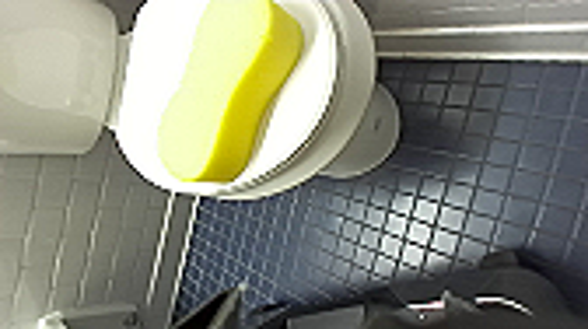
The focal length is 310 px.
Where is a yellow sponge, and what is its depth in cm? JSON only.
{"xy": [246, 40], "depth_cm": 32.6}
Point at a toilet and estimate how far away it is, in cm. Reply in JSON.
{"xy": [110, 71], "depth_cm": 63.4}
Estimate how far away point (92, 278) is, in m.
0.92
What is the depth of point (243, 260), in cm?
97.9
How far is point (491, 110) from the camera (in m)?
0.63
